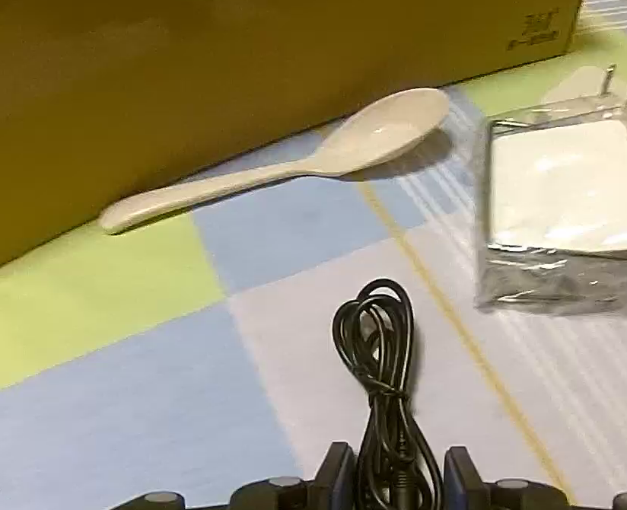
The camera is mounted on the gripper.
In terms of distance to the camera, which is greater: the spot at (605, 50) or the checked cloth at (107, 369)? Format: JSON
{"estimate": "spot at (605, 50)"}
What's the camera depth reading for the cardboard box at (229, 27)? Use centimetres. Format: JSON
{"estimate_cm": 19.8}
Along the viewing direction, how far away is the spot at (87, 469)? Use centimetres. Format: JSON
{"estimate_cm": 17.1}
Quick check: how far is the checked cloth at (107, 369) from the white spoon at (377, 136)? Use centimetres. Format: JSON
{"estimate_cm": 14.1}
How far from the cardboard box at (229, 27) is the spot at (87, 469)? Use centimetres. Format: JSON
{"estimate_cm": 16.1}
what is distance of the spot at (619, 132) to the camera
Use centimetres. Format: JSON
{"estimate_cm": 18.3}
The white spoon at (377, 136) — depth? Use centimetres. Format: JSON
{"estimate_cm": 23.5}
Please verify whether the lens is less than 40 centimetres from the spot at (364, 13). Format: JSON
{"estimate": true}
